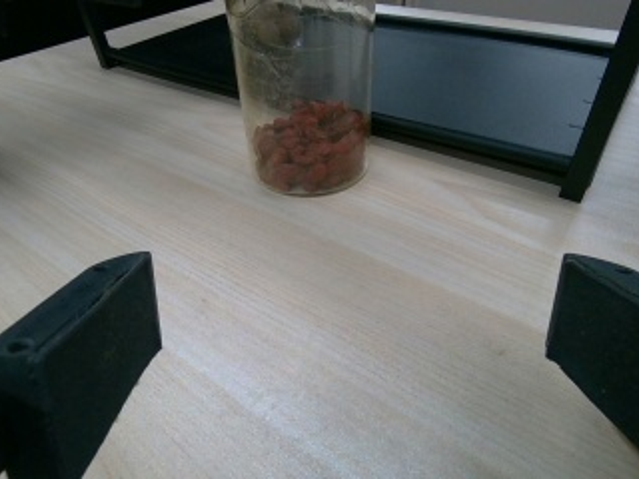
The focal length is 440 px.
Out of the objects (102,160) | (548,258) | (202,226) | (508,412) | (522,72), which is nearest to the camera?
(508,412)

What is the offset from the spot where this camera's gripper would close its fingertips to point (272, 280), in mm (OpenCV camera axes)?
(-26, 10, 65)

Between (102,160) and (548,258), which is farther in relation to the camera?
(102,160)

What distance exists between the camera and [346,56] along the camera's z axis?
0.627 feet

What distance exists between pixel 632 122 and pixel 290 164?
0.722 feet

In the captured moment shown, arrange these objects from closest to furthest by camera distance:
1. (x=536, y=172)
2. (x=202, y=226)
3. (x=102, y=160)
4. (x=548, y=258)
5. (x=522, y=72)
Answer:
(x=548, y=258) → (x=202, y=226) → (x=536, y=172) → (x=102, y=160) → (x=522, y=72)

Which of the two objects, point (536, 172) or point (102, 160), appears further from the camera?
point (102, 160)

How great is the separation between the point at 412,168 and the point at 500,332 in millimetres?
111

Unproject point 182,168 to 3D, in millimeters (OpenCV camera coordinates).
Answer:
(-78, -41, 248)

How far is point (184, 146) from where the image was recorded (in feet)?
0.881

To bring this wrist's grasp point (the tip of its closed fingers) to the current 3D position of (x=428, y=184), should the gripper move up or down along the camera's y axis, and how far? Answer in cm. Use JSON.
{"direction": "up", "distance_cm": 3.5}

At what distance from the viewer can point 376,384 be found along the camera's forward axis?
0.140 meters

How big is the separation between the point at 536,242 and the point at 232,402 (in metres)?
0.142

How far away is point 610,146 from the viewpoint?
250 millimetres

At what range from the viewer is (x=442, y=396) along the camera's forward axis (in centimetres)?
13.7

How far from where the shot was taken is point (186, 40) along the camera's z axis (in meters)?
0.410

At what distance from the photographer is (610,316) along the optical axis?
77 millimetres

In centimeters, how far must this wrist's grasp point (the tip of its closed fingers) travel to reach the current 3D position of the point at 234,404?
6.2

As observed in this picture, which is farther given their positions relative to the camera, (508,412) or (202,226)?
(202,226)

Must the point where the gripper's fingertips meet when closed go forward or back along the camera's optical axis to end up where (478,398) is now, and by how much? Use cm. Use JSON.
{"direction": "forward", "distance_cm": 2.3}

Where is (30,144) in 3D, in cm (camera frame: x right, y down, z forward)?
(-18.8, -6.2, 27.8)

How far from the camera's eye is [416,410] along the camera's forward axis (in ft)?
0.437

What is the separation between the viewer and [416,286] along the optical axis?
17.3 cm

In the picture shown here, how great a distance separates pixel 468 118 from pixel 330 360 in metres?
0.183

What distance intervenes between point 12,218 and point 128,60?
0.208 meters

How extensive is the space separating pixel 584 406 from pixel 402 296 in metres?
0.067

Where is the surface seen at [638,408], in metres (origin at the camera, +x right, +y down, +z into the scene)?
(0.053, 0.028, 0.073)
